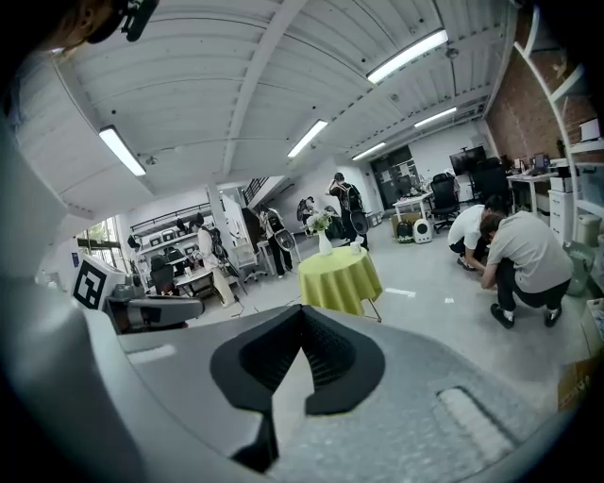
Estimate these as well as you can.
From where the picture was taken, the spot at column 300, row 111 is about 2.067 m away.
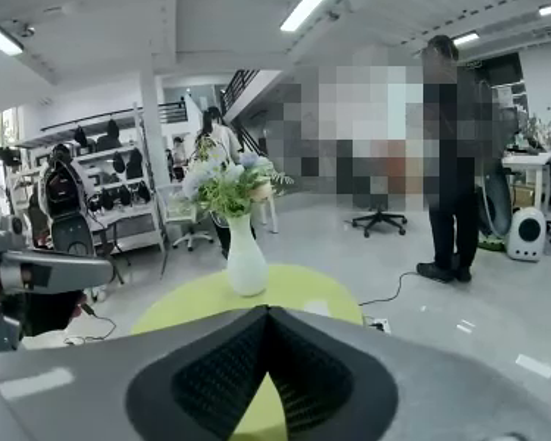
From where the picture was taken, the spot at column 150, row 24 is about 1.886 m away.
